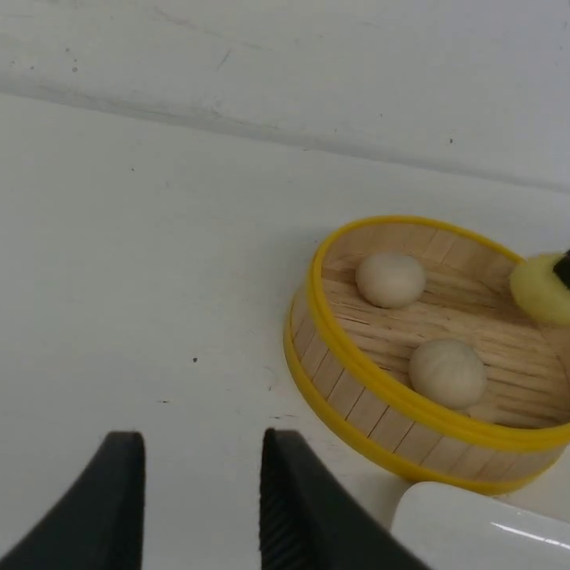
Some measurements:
### Do you know how wide the basket @ 480,448 is? Roughly is fine.
The basket @ 480,448: about 21cm.

### Estimate how far from the lens the basket @ 480,448 is. Roughly is fine.
The camera is 45cm from the basket @ 480,448.

